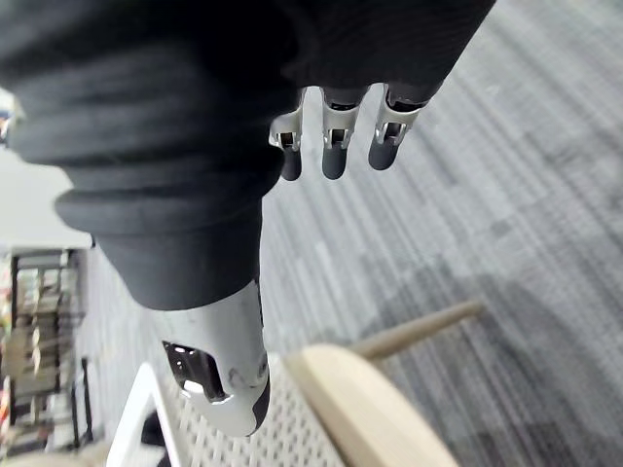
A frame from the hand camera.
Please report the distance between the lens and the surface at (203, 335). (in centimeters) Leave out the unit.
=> 6.6
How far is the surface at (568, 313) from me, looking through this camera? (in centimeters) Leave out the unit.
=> 45.2
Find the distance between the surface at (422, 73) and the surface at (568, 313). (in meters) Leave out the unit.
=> 0.559
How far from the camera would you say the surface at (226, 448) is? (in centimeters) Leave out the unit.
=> 22.6
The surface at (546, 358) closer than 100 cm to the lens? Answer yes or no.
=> yes
